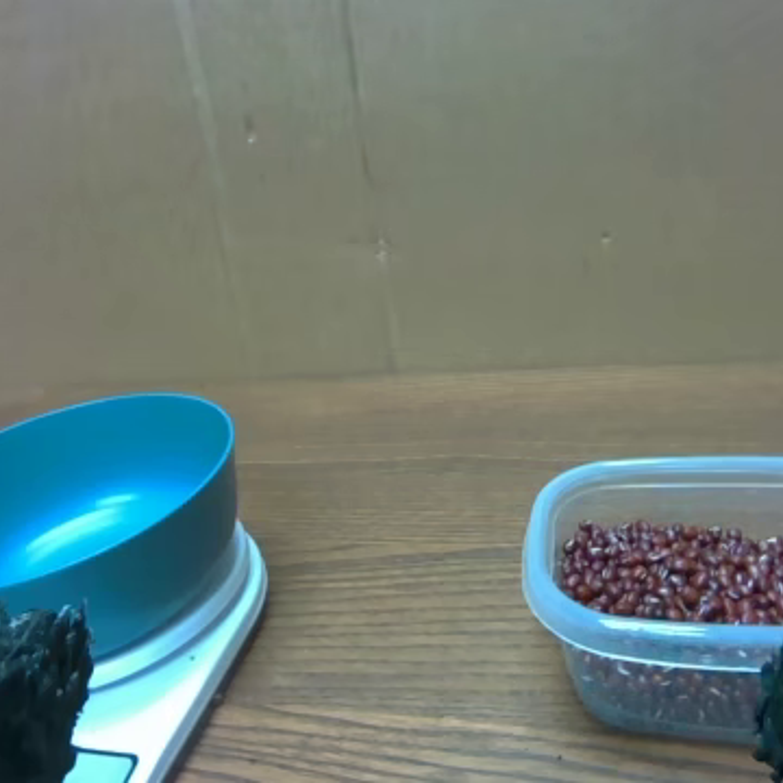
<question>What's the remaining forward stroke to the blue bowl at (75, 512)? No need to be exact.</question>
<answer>about 26 cm</answer>
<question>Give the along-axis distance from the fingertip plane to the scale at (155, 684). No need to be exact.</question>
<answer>about 16 cm</answer>
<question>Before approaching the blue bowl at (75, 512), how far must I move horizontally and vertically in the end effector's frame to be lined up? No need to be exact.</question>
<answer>21 cm left and 16 cm down</answer>
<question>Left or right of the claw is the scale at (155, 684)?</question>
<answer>left</answer>
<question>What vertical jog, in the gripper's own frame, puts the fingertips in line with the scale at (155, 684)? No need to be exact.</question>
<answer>18 cm down</answer>
